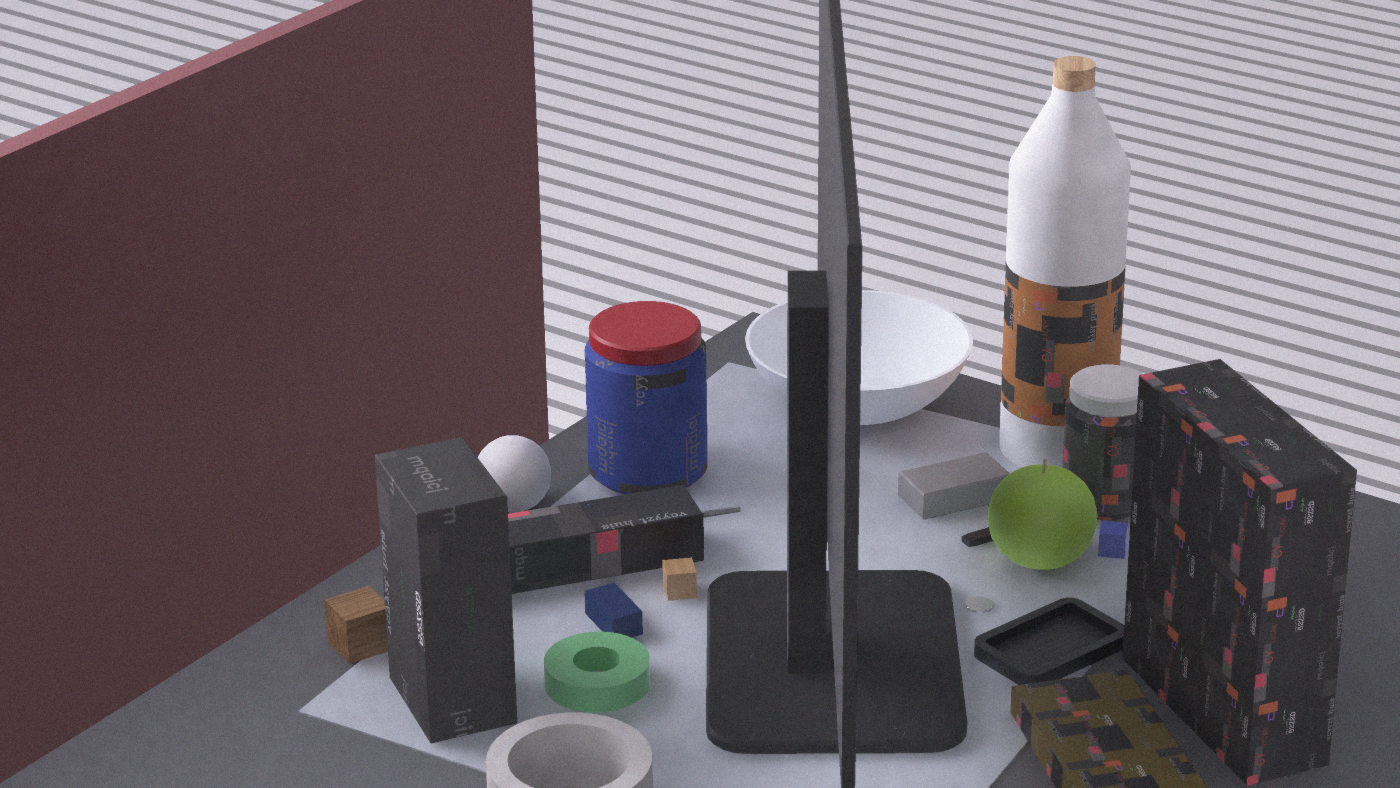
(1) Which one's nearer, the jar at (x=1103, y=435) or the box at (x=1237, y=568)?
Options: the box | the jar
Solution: the box
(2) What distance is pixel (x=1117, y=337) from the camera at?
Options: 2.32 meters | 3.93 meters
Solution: 2.32 meters
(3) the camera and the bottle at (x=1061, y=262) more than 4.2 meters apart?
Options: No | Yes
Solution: No
